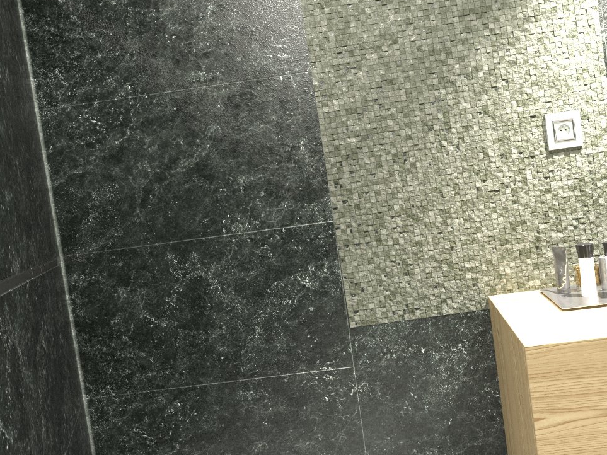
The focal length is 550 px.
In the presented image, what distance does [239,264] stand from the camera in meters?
2.11

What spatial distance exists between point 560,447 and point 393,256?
876 millimetres

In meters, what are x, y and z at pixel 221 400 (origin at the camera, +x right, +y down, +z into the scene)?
(-0.30, 0.65, 2.17)

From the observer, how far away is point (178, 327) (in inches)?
85.7

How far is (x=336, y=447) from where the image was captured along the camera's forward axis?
6.88ft

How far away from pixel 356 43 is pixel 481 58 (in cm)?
45

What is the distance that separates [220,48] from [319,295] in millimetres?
975

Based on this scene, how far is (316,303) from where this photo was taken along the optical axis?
2.07m

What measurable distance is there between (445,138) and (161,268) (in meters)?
1.16

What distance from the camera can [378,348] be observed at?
2.04 meters

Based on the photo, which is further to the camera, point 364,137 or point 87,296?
point 87,296

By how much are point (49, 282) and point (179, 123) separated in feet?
2.26

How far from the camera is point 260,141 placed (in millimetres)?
2064

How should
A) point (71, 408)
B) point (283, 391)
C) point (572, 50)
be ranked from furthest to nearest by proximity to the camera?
1. point (283, 391)
2. point (71, 408)
3. point (572, 50)

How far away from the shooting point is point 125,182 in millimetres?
2172

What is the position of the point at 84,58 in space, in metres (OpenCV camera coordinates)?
(-0.79, -0.62, 2.17)

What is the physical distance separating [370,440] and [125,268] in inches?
44.3

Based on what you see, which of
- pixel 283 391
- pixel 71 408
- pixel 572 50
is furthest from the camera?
pixel 283 391

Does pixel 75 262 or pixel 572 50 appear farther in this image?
pixel 75 262

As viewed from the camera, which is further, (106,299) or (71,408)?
(106,299)

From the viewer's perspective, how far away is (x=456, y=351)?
198 cm

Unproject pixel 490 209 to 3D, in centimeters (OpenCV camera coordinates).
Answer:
(68, -6, 192)

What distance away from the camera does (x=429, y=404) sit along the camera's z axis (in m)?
2.02
